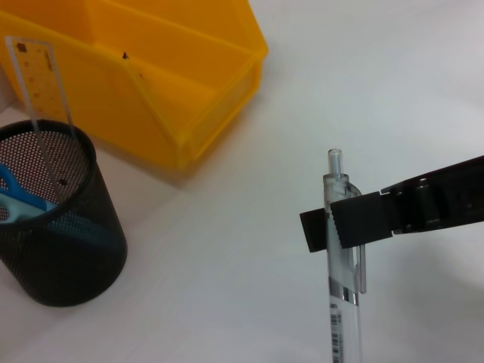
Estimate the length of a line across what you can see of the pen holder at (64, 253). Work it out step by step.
True size ≈ 12.3 cm
Edge pixels: (63, 123), (63, 305)
Size in pixels = 305 - 123 = 182 px
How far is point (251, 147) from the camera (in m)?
0.414
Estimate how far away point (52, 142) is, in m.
0.297
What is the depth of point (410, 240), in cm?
35.2
